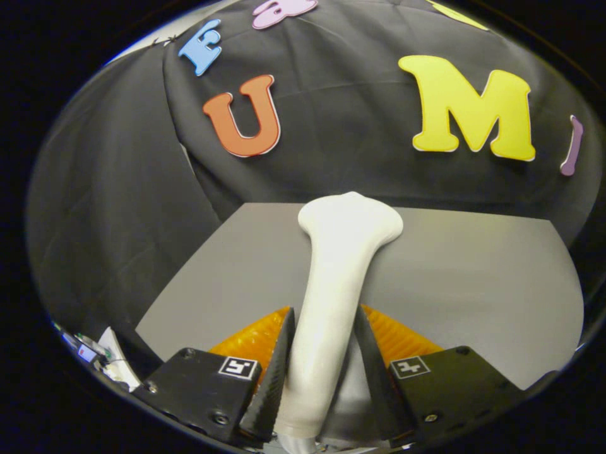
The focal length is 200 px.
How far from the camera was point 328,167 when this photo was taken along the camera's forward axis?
1.764ft

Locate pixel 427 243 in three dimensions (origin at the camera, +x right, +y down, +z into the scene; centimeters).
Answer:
(13.0, 1.9, 18.5)

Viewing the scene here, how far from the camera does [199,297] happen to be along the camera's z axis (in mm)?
189

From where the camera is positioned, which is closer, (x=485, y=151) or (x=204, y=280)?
(x=204, y=280)

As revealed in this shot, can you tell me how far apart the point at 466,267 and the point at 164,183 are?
79.6cm

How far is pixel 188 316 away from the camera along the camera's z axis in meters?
0.168

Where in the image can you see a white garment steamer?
(332, 284)

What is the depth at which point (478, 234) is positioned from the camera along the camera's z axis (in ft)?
0.563

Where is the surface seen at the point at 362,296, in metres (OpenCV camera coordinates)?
(0.048, 0.067, 0.155)

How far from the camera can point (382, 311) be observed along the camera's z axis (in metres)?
0.137

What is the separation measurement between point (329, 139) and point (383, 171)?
0.171 meters

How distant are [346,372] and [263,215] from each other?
257mm

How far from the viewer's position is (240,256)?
0.234m

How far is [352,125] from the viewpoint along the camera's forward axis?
426 mm

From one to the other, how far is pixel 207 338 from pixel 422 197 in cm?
57.2

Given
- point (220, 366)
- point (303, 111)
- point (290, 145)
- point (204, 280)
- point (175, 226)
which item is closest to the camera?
point (220, 366)

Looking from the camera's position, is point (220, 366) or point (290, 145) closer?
point (220, 366)

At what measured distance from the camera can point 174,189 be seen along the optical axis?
607 millimetres
